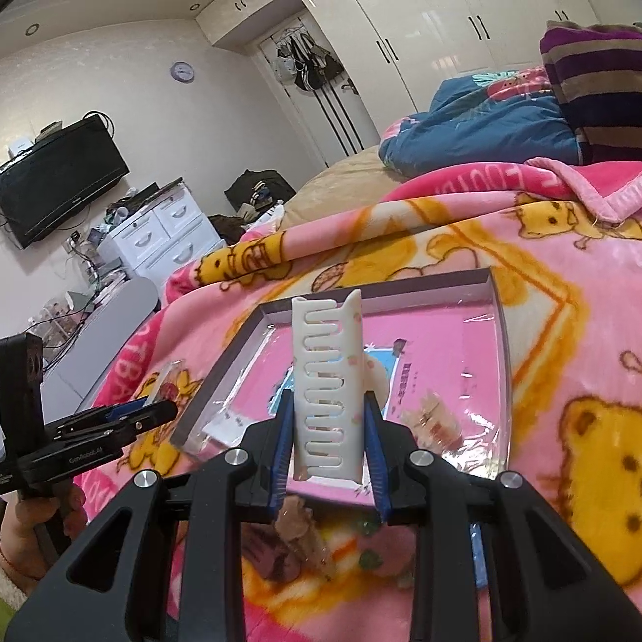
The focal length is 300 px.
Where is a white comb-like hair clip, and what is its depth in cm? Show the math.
Pixel: (327, 380)
Endpoints: (293, 387), (364, 385)
Size in the image = √((364 - 293)² + (387 - 385)²) = 71 px
True size ≈ 2.6 cm
Depth = focal length · true size / size in the image = 300 · 2.6 / 71 = 11.0 cm
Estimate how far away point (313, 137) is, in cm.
290.2
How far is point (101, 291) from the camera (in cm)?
109.8
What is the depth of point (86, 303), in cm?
108.6
